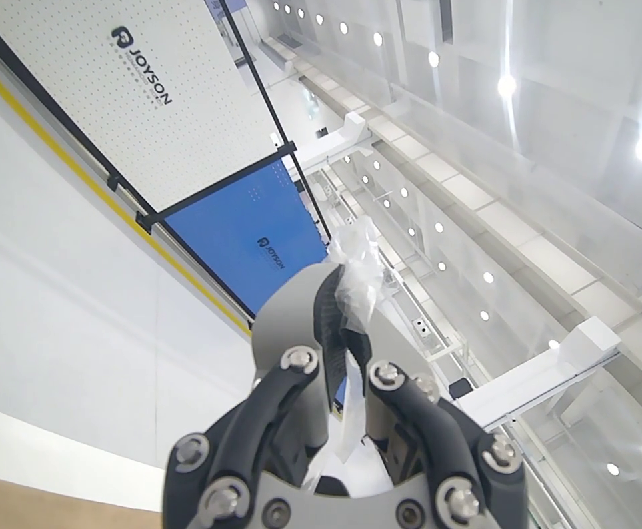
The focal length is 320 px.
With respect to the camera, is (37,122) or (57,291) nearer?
(57,291)

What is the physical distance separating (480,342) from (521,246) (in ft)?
8.61

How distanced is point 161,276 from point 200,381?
2.378 feet

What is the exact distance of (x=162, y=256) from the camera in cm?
224.8

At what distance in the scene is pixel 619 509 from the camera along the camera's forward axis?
4826mm

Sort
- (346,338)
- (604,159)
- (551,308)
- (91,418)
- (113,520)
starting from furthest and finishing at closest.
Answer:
(551,308), (604,159), (91,418), (113,520), (346,338)

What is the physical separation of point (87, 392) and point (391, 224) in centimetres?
791.7

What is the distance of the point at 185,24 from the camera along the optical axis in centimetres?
172.3

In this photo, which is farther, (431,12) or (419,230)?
(419,230)

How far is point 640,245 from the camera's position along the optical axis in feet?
13.22

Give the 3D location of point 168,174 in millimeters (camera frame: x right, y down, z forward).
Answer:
(-971, -574, 2122)

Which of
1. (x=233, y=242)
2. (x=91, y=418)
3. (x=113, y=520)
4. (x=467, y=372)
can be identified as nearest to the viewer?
(x=113, y=520)

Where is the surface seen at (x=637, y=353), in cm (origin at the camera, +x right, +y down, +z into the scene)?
(429.5, 119.2, 374.7)

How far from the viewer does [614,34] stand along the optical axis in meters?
3.50

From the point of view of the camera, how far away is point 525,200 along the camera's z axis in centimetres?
560.1

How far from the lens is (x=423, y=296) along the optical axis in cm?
770.7

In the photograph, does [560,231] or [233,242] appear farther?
[560,231]

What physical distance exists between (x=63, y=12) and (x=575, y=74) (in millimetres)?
5576

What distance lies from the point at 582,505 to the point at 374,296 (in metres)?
8.55

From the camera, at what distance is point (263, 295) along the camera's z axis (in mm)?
2941

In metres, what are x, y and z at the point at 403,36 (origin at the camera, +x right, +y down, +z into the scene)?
(1.664, -4.678, 6.628)

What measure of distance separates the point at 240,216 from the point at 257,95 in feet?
2.69

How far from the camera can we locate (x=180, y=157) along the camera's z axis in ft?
6.85
